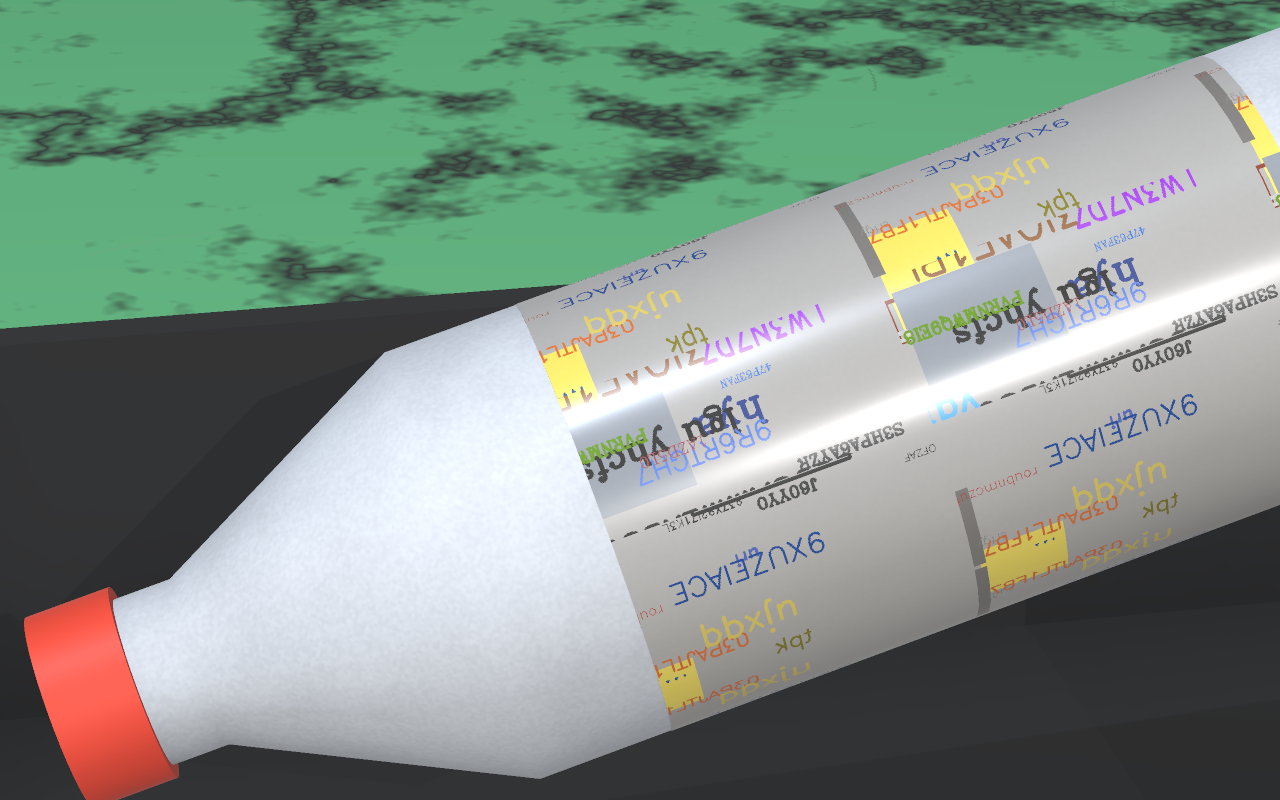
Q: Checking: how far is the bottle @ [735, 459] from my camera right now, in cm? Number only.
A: 51.2
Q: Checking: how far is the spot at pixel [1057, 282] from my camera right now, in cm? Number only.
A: 51.6
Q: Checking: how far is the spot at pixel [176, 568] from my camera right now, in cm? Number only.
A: 65.1
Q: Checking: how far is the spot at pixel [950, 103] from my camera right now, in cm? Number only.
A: 98.8
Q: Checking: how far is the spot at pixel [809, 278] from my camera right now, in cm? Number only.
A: 52.1
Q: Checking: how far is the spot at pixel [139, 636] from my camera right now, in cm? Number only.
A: 52.9
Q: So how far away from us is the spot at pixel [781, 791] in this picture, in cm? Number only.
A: 62.6
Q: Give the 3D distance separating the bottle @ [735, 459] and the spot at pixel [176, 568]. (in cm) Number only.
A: 17.1
